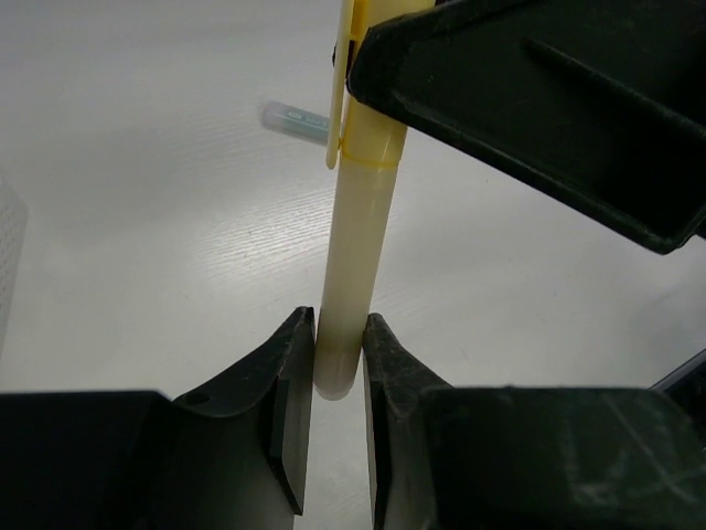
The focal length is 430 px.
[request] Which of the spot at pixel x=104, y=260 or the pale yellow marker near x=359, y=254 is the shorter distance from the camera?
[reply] the pale yellow marker near x=359, y=254
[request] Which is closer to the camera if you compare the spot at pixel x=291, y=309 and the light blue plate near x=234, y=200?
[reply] no light blue plate in this image
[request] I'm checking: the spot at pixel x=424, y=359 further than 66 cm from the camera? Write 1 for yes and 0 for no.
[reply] 0
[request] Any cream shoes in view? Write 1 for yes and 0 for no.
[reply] 0
